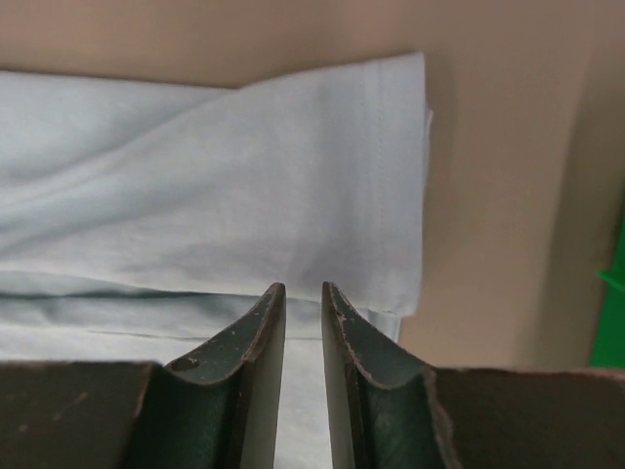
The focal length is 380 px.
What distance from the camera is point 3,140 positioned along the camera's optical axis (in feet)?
0.604

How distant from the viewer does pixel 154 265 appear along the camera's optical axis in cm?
19.6

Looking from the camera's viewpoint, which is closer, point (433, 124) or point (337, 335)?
point (337, 335)

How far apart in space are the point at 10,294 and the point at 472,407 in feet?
0.849

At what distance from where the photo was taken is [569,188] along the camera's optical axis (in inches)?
6.50

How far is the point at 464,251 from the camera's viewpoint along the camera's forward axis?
179mm

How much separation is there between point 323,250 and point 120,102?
0.381 ft

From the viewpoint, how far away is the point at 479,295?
0.184 meters

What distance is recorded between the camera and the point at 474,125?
0.532ft

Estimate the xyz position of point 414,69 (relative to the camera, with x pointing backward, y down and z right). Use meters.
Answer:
(-0.153, -0.067, 0.041)

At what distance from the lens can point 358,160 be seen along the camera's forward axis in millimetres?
171

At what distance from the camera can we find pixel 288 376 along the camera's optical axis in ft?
0.682

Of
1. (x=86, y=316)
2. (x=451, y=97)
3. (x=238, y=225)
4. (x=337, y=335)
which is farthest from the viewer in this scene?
(x=86, y=316)

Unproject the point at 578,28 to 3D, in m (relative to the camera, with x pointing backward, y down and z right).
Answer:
(-0.148, -0.082, 0.104)

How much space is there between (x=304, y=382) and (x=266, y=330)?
0.126 metres

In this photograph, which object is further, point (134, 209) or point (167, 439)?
point (134, 209)

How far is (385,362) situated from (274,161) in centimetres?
12.0

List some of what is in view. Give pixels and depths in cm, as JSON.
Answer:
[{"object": "hem", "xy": [372, 186], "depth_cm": 17.3}]
